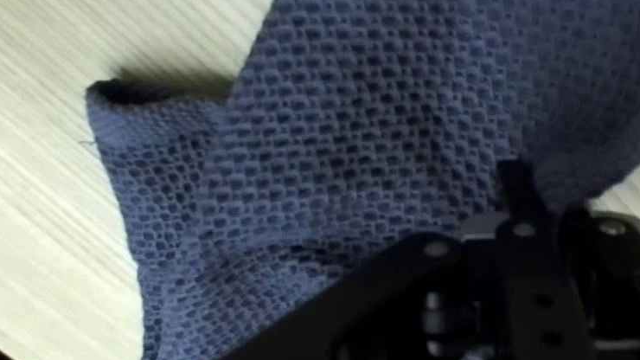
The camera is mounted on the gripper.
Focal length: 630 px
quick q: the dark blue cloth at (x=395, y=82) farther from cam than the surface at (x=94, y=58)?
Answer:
Nope.
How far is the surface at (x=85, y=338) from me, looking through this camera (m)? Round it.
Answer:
0.33 m.
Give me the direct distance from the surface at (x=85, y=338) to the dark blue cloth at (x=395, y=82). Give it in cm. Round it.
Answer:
22 cm.
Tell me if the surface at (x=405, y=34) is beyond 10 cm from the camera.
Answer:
Yep.
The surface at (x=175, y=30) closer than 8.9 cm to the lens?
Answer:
Nope.
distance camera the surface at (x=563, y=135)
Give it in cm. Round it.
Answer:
16 cm.
